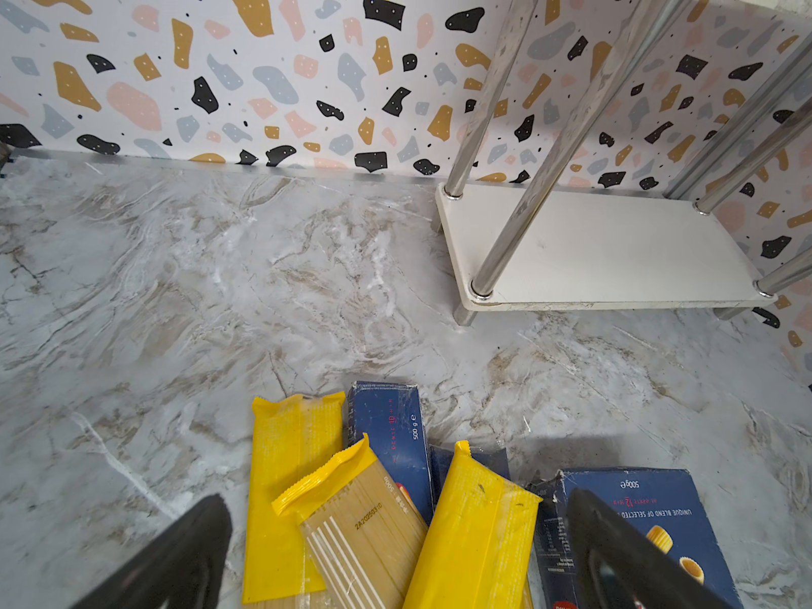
If you had to point to where the wide rigatoni box near x=656, y=505 isn't, would you point right or left of centre? -> Left.
If the camera were level and pointing due south, would the wide rigatoni box near x=656, y=505 be toward the west or east? -> West.
